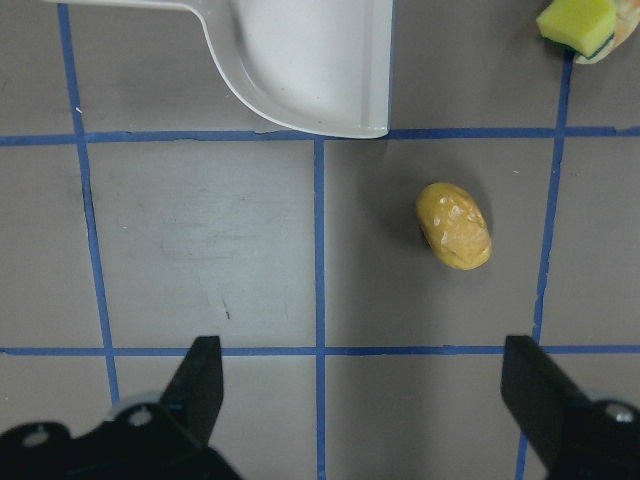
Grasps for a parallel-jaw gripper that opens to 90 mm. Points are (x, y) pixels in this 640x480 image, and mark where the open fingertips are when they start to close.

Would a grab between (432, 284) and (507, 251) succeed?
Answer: No

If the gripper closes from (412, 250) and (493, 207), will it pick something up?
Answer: Yes

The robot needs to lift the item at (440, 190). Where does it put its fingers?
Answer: [[415, 241], [487, 209]]

